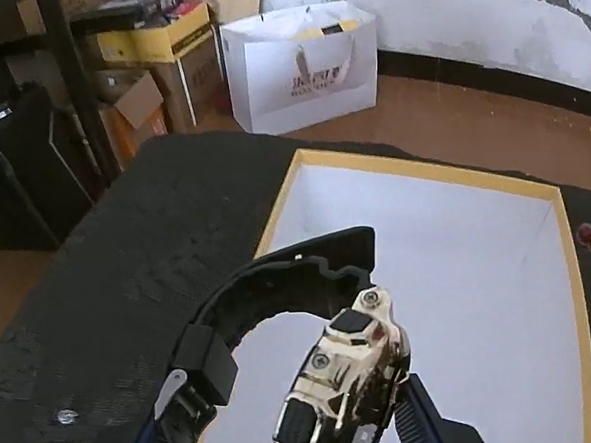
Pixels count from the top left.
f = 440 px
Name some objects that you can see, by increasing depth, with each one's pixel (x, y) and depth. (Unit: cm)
1. cardboard box: [132, 113], 107.5 cm
2. yellow box: [163, 44], 109.2 cm
3. white paper bag: [288, 70], 113.2 cm
4. cardboard box: [190, 85], 129.9 cm

